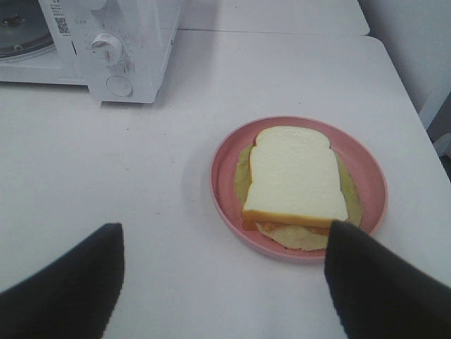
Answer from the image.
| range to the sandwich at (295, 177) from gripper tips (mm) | 283 |
